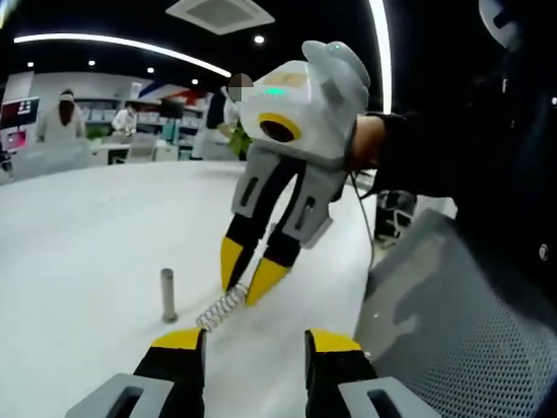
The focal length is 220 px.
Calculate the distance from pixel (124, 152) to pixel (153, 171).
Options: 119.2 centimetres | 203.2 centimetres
203.2 centimetres
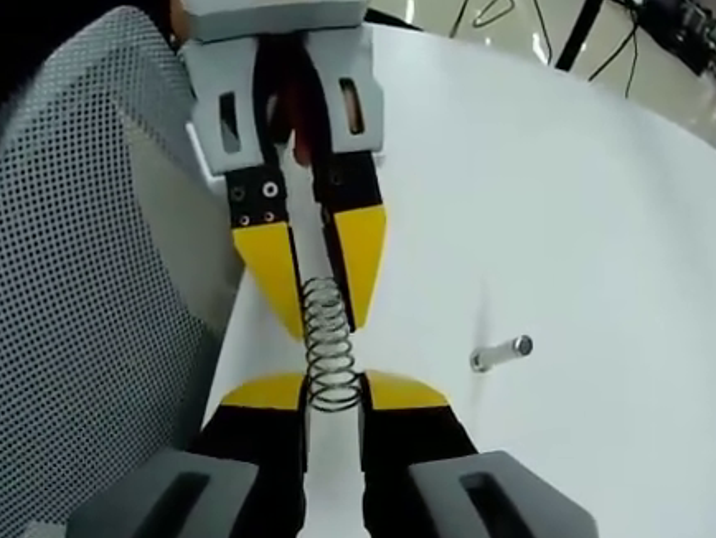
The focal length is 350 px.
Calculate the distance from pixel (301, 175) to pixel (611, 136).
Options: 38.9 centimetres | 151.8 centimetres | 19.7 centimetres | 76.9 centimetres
38.9 centimetres
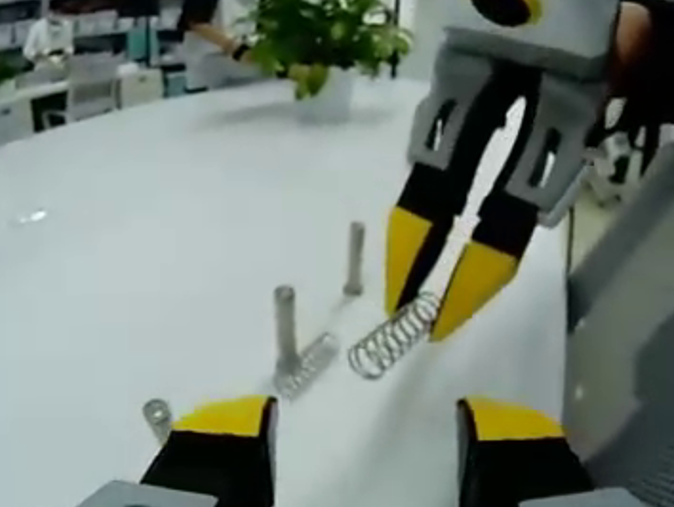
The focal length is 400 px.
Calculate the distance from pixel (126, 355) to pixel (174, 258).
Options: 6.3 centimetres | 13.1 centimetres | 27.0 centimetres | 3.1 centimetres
13.1 centimetres
